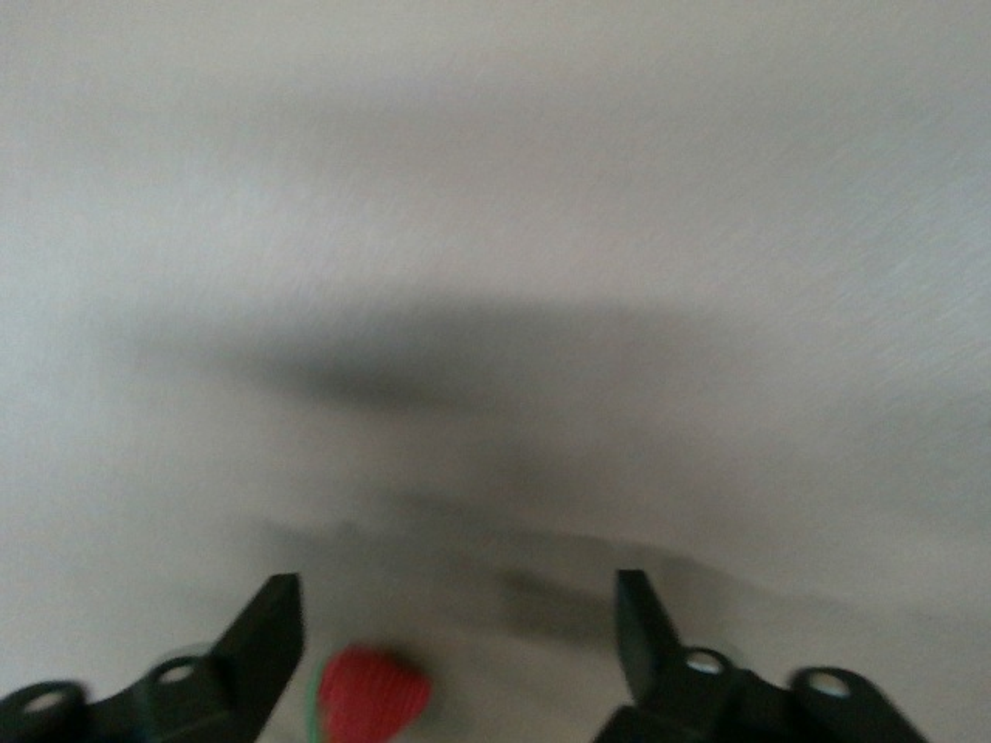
Is the arm lined up on the small red strawberry, give or take 23 millimeters?
Answer: no
How far away along the pointing direction is the small red strawberry from the gripper fingertips (millimeters)? No need to be exact.
Answer: 12
